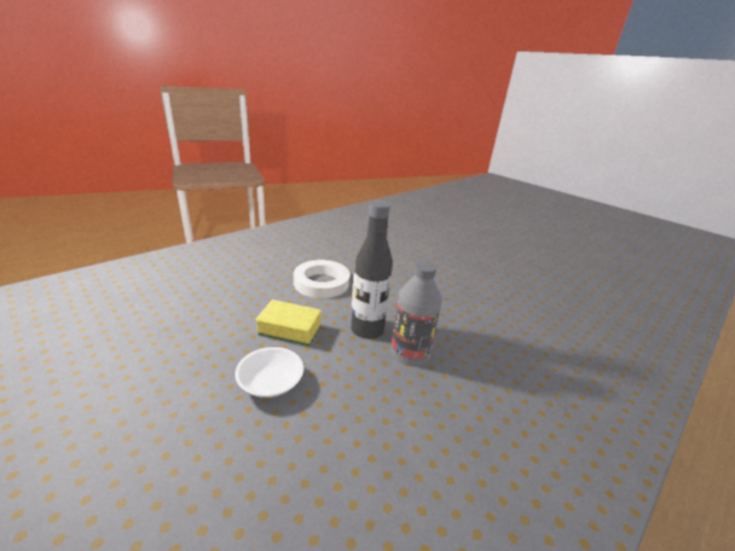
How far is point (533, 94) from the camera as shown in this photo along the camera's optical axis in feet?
5.031

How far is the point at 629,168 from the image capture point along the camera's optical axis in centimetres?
137.5

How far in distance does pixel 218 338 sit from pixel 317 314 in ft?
0.546

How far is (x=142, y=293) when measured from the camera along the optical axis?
696mm

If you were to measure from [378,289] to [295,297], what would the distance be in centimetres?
21.3

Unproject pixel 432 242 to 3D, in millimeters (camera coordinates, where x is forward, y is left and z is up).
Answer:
(1009, -174, 88)

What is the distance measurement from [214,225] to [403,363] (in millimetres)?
2249

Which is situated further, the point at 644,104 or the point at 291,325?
the point at 644,104

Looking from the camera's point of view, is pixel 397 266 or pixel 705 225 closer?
pixel 397 266

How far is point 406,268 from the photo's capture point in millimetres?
866

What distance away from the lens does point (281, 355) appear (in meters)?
0.557

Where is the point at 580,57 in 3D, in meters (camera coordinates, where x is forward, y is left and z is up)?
(1.383, -0.781, 0.799)

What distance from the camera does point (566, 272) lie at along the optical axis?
0.916 metres

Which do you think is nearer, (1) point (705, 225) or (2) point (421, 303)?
(2) point (421, 303)

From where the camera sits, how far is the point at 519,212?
50.76 inches

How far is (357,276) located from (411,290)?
0.098 m

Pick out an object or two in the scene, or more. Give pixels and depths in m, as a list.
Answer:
- sponge (289,323): 0.597 m
- bottle (372,276): 0.571 m

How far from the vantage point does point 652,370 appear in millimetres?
626
